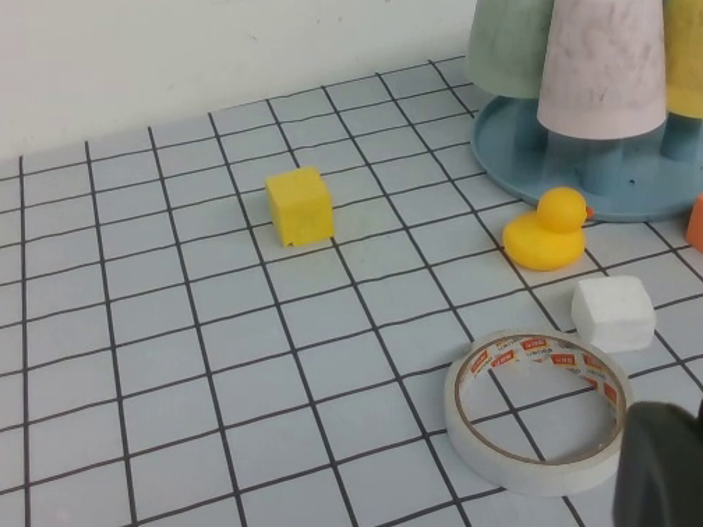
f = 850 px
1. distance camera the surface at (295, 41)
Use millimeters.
About 682 millimeters
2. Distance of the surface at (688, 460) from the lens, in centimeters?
About 9 centimeters
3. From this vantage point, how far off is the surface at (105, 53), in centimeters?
About 63 centimeters
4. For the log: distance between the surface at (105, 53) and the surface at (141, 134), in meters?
About 0.07 meters
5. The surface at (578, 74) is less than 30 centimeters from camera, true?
No
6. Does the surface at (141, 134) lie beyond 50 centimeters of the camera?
Yes
